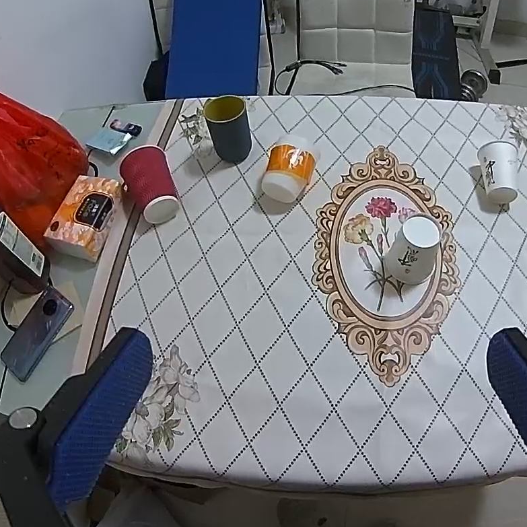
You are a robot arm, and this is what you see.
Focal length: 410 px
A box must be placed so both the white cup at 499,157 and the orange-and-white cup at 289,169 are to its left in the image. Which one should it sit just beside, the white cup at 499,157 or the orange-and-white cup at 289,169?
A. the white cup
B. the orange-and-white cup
A.
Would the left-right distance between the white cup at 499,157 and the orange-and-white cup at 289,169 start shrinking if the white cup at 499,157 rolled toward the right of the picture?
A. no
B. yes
A.
